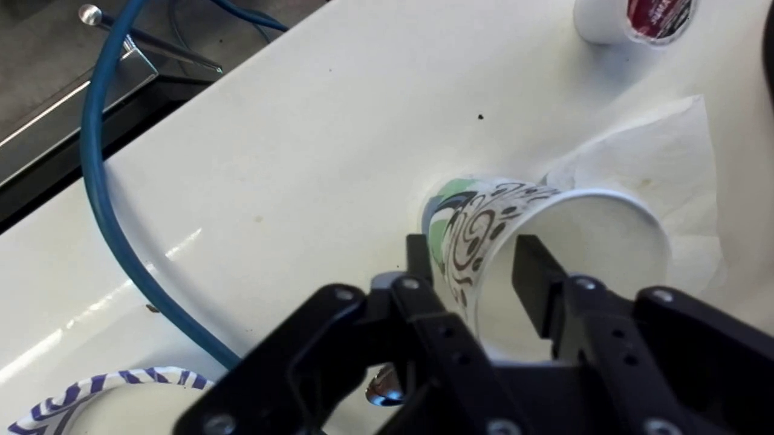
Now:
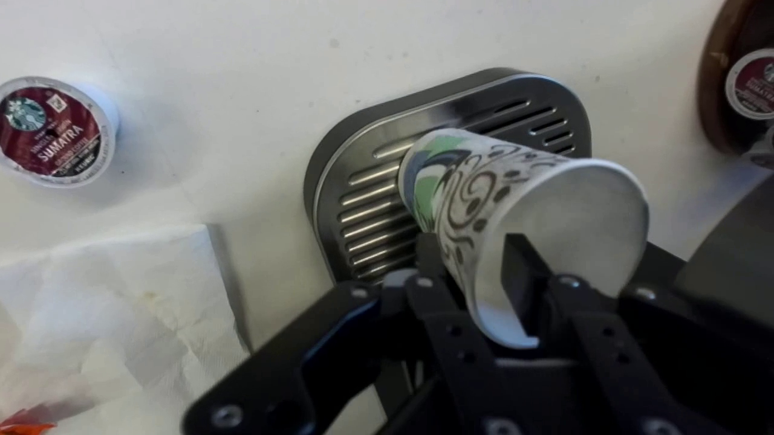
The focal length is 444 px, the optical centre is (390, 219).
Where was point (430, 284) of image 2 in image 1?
on the gripper
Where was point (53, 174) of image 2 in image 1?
[659, 35]
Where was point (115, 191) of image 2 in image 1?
[622, 80]
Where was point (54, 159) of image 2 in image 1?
[660, 21]
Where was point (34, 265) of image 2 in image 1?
[566, 167]
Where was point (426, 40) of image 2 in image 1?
out of view
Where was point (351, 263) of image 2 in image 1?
out of view
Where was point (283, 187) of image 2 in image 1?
[745, 46]
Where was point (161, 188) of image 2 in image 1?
[654, 69]
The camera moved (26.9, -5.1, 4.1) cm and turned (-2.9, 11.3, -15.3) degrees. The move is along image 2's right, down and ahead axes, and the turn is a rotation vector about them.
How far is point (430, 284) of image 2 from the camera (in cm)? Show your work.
In image 1: it moves with the camera, so can't triangulate
Depth by eye: about 12.6 cm
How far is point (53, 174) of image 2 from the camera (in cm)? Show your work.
In image 1: (659, 35)
Lens distortion: small
Corrected for the turn = (659, 35) rotated by (2.9, -11.3, 15.3) degrees = (592, 89)
Disparity in x = 592 - 53 = 539 px
Pixels from centre = 592 - 390 = 202 px
Depth = (focal length * move right - pixels from centre * move ahead) / disparity = (444 * 26.9 - 202 * 4.1) / 539 = (11943.6 - 828.2) / 539 = 11115.4 / 539 = 20.6 cm
